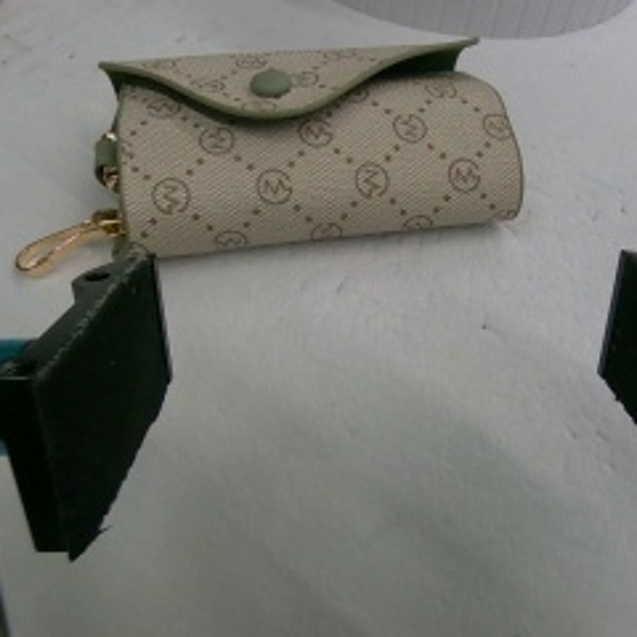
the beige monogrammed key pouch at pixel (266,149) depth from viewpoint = 14 centimetres.
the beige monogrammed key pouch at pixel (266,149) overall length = 11 centimetres.
